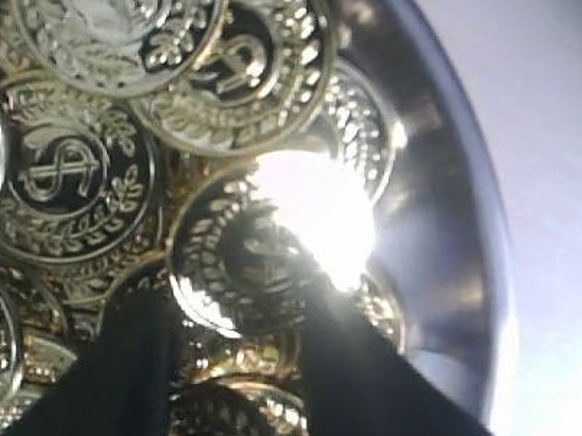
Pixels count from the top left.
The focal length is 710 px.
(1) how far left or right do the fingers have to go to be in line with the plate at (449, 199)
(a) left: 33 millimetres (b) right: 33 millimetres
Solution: b
